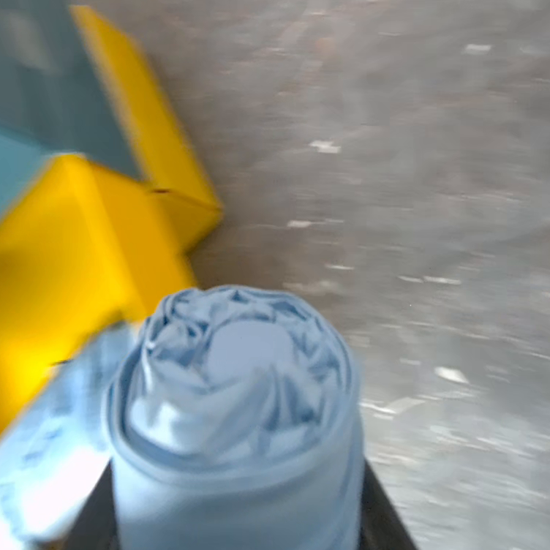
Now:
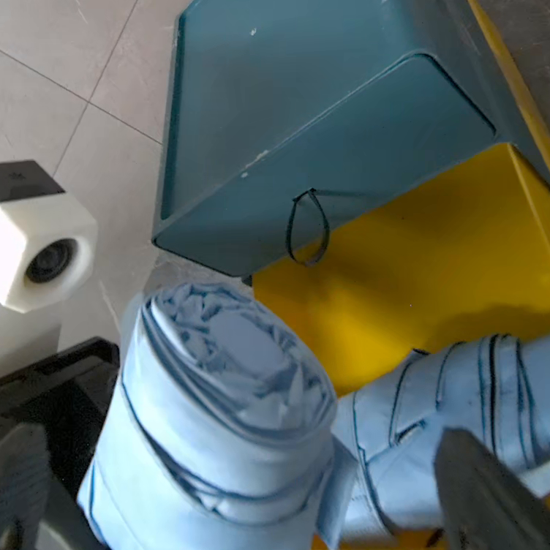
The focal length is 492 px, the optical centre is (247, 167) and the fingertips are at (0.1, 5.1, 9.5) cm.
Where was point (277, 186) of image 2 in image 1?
out of view
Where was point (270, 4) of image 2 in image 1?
out of view
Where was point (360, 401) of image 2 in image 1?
[8, 436]
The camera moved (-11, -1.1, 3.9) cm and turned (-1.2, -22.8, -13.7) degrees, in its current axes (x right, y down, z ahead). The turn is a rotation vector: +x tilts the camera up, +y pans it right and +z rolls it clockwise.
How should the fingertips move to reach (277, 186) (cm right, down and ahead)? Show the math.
Match in image 1: out of view, so can't triangulate
Estimated depth: about 26.1 cm
Right of the camera = (x - centre x) * depth / focal length = (277 - 247) * 26.1 / 492 = 1.6 cm
Down from the camera = (y - centre y) * depth / focal length = (186 - 167) * 26.1 / 492 = 1.0 cm
Offset = (right, down, depth) - fingertips = (1.6, 1.0, 26.1) - (0.1, 5.1, 9.5) = (1.5, -4.1, 16.6) cm
Between the fingers? no
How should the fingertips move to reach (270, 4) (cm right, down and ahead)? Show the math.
Match in image 1: out of view, so can't triangulate
Estimated depth: about 29.9 cm
Right of the camera: about 1.4 cm
Down from the camera: about -9.2 cm
Offset = (right, down, depth) - fingertips = (1.4, -9.2, 29.9) - (0.1, 5.1, 9.5) = (1.3, -14.3, 20.4) cm
Between the fingers? no
